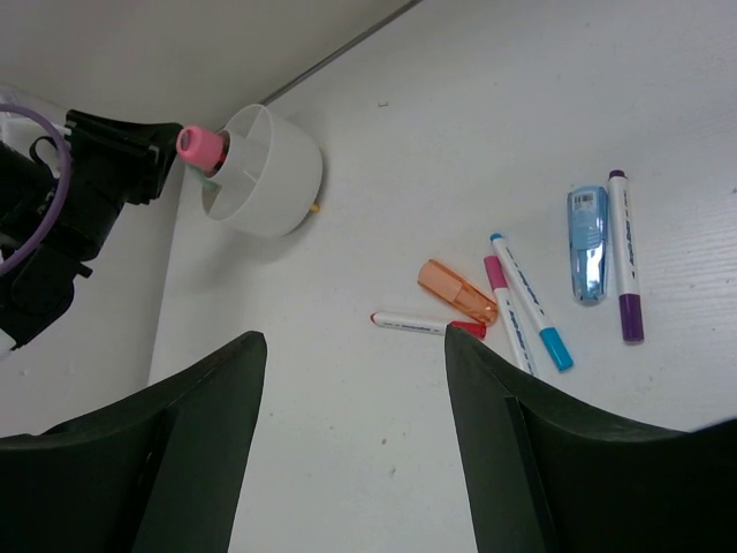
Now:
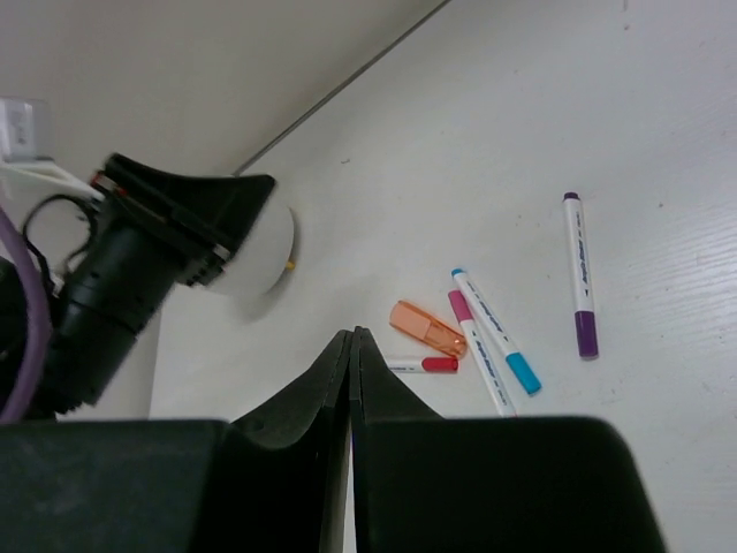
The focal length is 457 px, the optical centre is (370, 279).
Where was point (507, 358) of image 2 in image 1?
[541, 332]
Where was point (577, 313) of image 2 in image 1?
[623, 296]
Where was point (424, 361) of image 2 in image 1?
[450, 324]
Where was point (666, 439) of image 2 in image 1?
hidden
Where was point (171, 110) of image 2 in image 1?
[199, 27]
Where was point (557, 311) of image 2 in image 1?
[600, 291]
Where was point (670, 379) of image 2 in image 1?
[715, 374]
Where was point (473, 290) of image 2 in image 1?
[512, 258]
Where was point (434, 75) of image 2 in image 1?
[493, 19]
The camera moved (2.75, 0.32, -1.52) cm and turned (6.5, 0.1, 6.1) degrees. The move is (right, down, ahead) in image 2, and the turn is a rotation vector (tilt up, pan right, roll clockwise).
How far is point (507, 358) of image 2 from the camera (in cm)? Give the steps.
Match in image 1: (541, 332)
Lens distortion: small
With the camera's turn undone = (541, 332) rotated by (-6.5, -0.1, -6.1) degrees = (551, 366)
Parallax in x = 551 - 507 = 44 px
Pixels from centre = 551 - 370 = 181 px
Depth = (focal length * move right - pixels from centre * move ahead) / parallax = (457 * 2.75 - 181 * (-1.52)) / 44 = (1256.75 - (-275.12)) / 44 = 1531.87 / 44 = 34.8 cm
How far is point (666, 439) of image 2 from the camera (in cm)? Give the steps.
Match in image 1: hidden, so can't triangulate
Depth by eye ~ 27.1 cm
